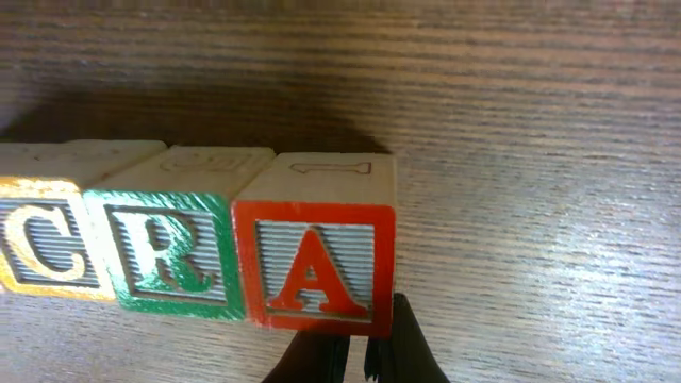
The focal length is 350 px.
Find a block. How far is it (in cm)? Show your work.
Position in the image: (313, 211)
Edges: (237, 244), (393, 244)
Span in pixels = 393 − 237 = 156 px
Real span ≈ 2.9 cm
Distance = focal length × real span / span in pixels = 350 × 2.9 / 156 = 6.5 cm
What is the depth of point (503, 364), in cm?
10.7
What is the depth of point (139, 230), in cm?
6.7
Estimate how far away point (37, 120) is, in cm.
9.7
